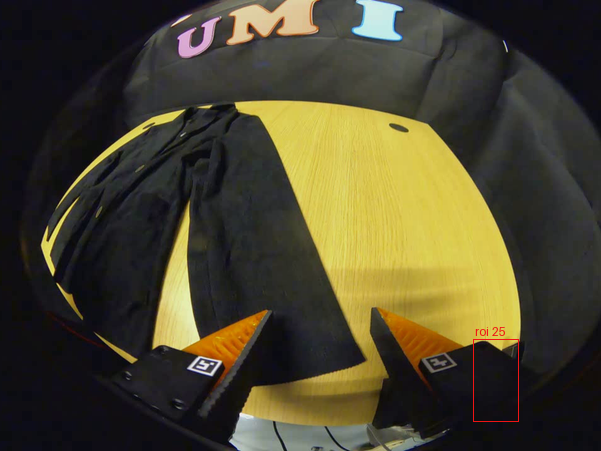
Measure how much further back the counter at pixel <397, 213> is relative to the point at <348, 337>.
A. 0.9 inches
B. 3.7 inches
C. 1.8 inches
B
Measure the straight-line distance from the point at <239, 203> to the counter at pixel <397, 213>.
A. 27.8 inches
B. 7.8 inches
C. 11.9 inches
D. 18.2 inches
B
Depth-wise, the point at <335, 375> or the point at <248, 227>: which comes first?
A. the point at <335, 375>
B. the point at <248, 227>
A
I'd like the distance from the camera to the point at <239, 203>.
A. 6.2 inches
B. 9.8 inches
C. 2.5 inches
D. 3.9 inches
B
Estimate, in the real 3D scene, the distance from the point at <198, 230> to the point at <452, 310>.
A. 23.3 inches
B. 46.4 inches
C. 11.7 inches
C
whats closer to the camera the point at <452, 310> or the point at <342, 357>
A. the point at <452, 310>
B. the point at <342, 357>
B
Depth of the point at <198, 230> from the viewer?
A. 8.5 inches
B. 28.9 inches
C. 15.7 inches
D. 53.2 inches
A
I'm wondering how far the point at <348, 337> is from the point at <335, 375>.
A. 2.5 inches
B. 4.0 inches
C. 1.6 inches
C
